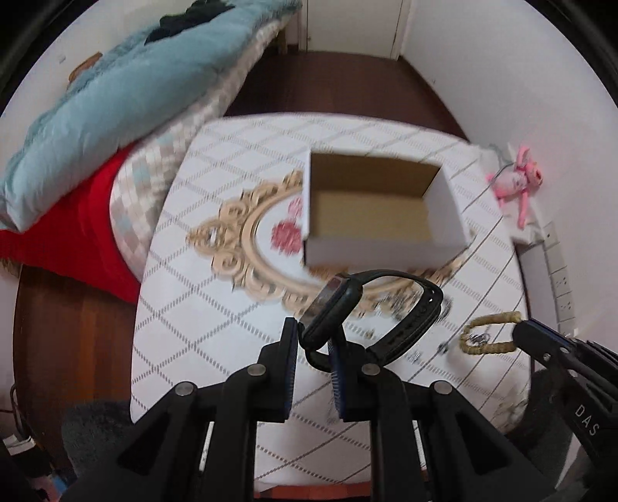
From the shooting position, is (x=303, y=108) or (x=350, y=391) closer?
(x=350, y=391)

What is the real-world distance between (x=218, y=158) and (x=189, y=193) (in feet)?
0.255

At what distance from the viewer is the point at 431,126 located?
3.578 ft

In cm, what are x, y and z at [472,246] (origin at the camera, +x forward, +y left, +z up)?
(28.9, -23.6, 2.3)

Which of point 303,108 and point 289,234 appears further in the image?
point 303,108

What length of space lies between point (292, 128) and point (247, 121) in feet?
0.304

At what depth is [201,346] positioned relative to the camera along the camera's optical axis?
23.3 centimetres

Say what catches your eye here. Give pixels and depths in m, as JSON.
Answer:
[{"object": "black watch", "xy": [370, 309], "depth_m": 0.255}, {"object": "open box", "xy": [370, 216], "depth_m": 0.299}, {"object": "tabletop", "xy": [201, 309], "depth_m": 0.248}]

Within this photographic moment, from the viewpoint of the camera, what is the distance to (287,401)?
0.213 feet

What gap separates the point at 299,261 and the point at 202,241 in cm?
12.8

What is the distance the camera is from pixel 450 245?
21.0 cm

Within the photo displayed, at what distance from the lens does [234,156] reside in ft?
1.108

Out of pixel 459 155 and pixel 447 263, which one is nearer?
pixel 447 263

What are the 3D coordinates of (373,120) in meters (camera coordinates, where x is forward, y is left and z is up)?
(0.386, -0.120, 0.272)

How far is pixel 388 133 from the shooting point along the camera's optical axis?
372mm

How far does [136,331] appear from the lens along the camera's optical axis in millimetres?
231

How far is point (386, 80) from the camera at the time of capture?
129.2cm

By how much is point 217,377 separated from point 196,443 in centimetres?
20.0
